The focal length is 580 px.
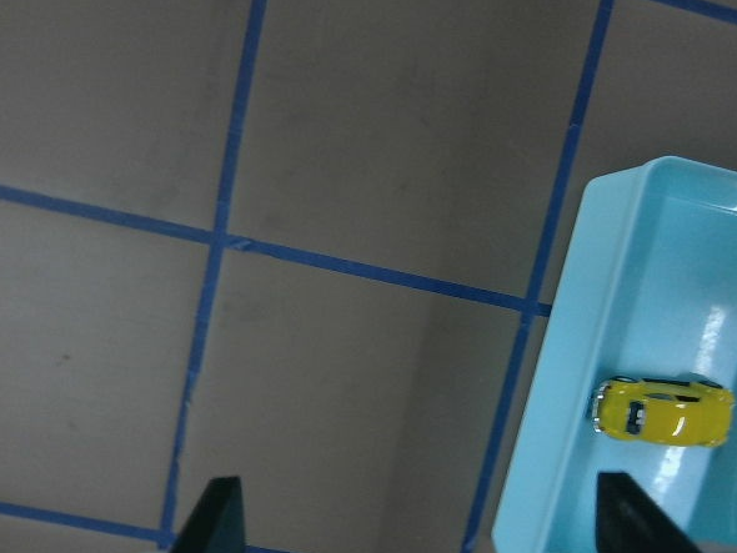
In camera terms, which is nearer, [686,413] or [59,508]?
[686,413]

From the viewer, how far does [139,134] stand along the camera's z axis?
0.409 m

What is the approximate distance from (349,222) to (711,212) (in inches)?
10.75

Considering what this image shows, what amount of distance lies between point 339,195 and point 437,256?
86mm

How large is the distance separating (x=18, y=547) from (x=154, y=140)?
13.38 inches

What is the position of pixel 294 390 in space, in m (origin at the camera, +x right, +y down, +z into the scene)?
(-0.057, 0.087, 0.445)

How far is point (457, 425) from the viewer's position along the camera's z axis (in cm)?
45.4

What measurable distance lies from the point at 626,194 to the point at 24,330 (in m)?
0.429

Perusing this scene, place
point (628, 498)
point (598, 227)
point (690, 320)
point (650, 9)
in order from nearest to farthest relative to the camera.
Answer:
point (628, 498) → point (598, 227) → point (650, 9) → point (690, 320)

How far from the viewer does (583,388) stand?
0.349 meters

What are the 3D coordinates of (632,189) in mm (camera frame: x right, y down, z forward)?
(157, -52, 341)

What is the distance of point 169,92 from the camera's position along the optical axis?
40.5cm

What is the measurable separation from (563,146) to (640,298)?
0.131 meters

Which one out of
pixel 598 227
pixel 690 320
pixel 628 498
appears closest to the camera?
pixel 628 498

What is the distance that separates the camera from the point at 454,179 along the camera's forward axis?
42.2 centimetres

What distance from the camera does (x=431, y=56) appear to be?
40.6 centimetres

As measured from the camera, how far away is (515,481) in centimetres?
43.9

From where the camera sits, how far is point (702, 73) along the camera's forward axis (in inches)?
16.32

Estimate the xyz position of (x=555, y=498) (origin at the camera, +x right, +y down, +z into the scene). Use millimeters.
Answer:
(116, 138, 357)

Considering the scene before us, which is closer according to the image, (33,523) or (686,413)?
(686,413)

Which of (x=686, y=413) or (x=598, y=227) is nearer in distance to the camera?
(x=598, y=227)

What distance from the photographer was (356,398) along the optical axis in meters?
0.448

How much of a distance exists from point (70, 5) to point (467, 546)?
50.1 cm
